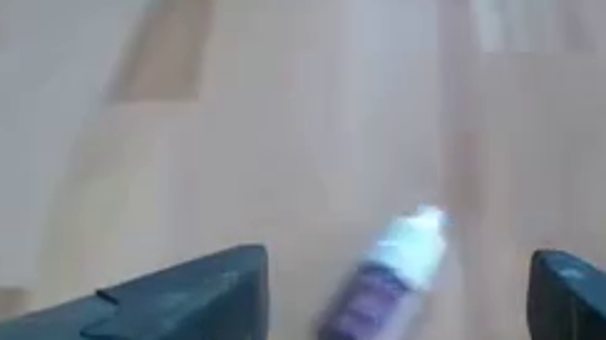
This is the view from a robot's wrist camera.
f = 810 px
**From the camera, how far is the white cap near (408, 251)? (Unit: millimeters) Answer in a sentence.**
The range from the camera to the white cap near (408, 251) is 213 mm.

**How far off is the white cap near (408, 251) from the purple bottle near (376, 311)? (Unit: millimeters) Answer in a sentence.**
The distance of the purple bottle near (376, 311) from the white cap near (408, 251) is about 20 mm.

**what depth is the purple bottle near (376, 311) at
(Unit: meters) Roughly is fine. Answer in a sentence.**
The purple bottle near (376, 311) sits 0.20 m from the camera.

